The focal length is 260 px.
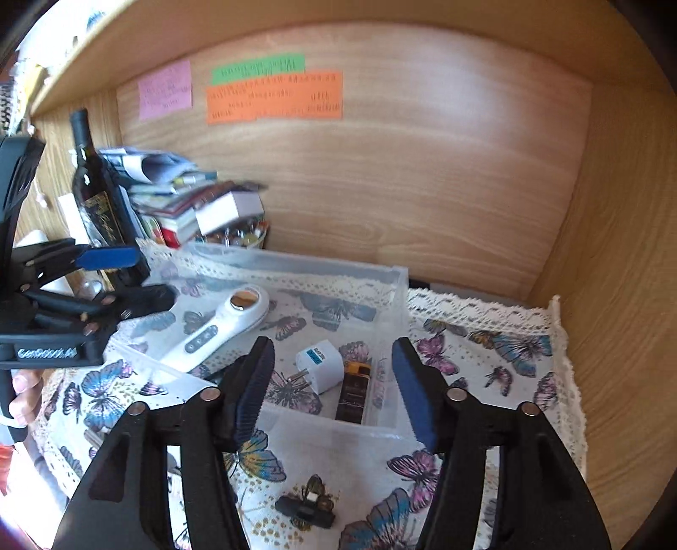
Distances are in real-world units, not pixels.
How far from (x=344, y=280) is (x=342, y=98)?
0.740 ft

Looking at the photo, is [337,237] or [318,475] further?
[337,237]

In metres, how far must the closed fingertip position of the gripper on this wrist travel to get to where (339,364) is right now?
0.090

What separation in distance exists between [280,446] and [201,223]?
299mm

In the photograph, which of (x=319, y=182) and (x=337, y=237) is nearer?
(x=319, y=182)

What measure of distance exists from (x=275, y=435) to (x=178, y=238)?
291mm

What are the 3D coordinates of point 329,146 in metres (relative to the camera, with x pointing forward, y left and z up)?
(0.301, 0.004, 0.171)

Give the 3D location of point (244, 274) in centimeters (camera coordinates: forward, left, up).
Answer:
(33.0, 11.5, 0.8)

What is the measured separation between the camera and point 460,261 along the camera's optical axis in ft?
1.121

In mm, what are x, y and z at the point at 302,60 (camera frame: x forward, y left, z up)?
(232, 36, 268)

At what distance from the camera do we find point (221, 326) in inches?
9.70

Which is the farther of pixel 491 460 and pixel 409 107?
pixel 409 107

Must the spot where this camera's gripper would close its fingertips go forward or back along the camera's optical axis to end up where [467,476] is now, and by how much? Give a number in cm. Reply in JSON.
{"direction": "back", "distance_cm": 8.8}

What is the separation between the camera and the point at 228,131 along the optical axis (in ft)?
1.039

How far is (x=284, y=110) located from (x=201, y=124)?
150mm

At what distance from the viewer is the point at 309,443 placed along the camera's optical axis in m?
0.184

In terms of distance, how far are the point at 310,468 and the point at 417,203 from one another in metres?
0.315

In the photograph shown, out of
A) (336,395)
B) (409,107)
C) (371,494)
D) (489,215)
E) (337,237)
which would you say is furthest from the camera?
(337,237)

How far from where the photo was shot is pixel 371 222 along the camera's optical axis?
349mm

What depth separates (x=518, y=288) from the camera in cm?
32.8

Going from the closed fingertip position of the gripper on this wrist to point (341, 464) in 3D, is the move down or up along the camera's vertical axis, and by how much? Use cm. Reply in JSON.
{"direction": "down", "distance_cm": 10.9}

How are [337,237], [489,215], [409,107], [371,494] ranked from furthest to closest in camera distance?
[337,237]
[489,215]
[409,107]
[371,494]

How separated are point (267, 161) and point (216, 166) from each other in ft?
0.316

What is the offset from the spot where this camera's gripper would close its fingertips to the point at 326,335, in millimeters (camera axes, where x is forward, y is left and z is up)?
(146, 8, -22)

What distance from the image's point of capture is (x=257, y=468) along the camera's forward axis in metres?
0.162

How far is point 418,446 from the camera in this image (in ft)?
0.586

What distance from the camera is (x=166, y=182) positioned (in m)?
0.310
